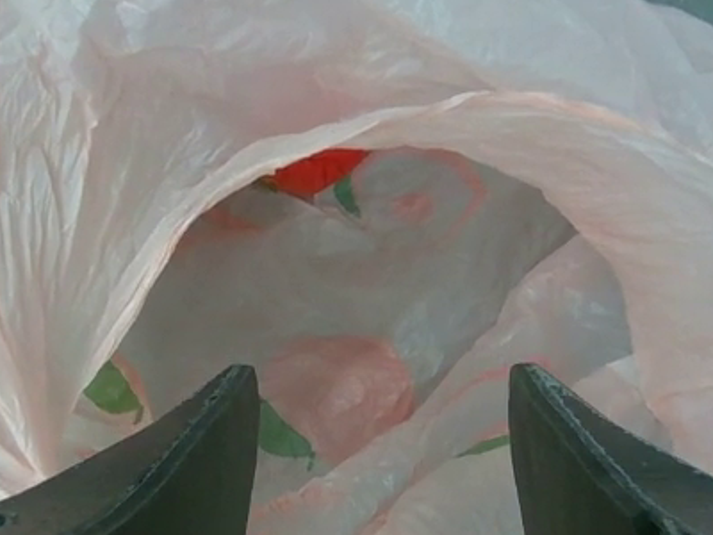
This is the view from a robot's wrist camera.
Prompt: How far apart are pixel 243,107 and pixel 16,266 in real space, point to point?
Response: 3.0 inches

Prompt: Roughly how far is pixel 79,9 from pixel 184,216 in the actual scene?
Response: 2.2 inches

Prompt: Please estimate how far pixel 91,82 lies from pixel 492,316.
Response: 7.7 inches

